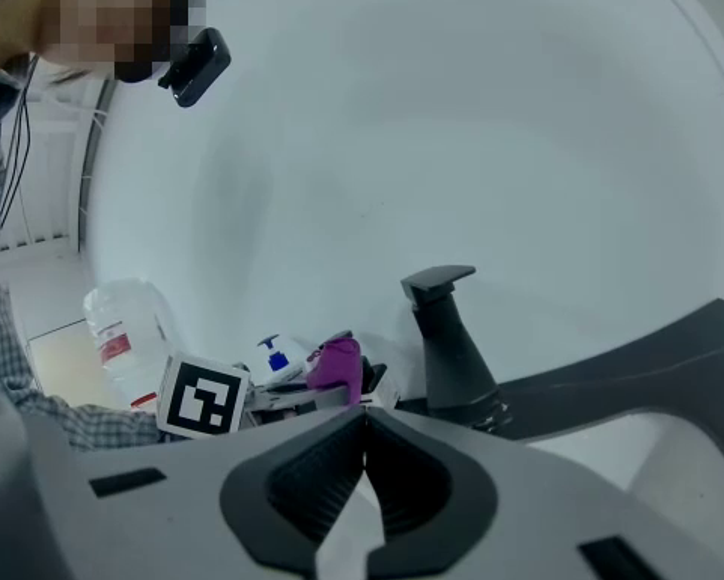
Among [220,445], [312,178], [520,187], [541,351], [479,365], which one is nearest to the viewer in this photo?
[220,445]

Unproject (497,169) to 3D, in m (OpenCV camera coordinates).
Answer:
(0.150, -0.134, 0.214)

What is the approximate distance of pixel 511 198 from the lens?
0.216 metres

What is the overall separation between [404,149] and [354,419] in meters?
0.282

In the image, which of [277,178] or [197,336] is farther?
[197,336]

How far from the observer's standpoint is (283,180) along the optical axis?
329 millimetres

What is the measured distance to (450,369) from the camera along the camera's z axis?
0.151m

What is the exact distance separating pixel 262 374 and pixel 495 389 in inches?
19.09

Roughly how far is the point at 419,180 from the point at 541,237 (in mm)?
155

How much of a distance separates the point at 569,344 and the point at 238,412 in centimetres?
36.4

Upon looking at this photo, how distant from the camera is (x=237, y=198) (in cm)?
37.9

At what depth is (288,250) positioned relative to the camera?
1.167 feet

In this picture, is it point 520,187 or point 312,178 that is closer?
point 520,187

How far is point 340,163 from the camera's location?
0.286 meters

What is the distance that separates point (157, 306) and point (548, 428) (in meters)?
1.089

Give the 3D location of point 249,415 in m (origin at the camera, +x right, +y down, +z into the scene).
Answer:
(-0.094, 0.103, 0.163)

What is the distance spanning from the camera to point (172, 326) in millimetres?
652

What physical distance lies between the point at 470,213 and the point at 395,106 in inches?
6.45

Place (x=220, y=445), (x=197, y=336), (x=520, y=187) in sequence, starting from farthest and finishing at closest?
(x=197, y=336) → (x=520, y=187) → (x=220, y=445)

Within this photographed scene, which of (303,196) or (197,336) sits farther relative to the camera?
(197,336)

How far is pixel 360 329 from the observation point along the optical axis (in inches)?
13.22

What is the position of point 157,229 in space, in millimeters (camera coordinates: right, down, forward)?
(-638, -191, 559)

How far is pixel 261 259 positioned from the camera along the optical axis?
15.20 inches
